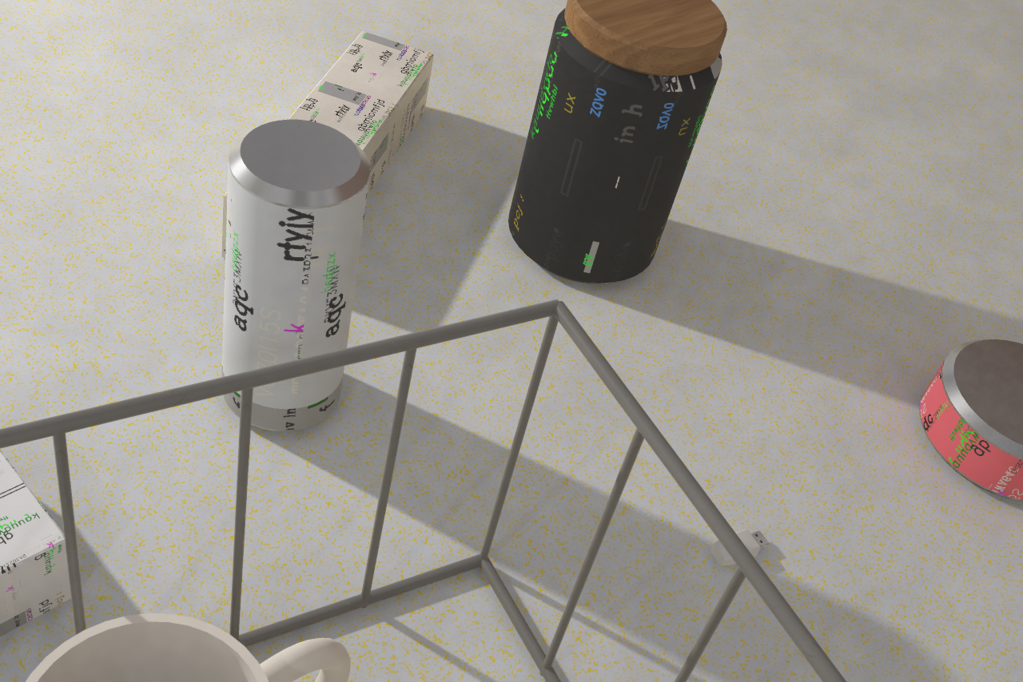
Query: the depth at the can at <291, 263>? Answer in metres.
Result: 0.455 metres
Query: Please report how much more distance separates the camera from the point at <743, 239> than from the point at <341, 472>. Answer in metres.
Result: 0.176 metres
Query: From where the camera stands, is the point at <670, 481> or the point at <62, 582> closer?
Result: the point at <62, 582>
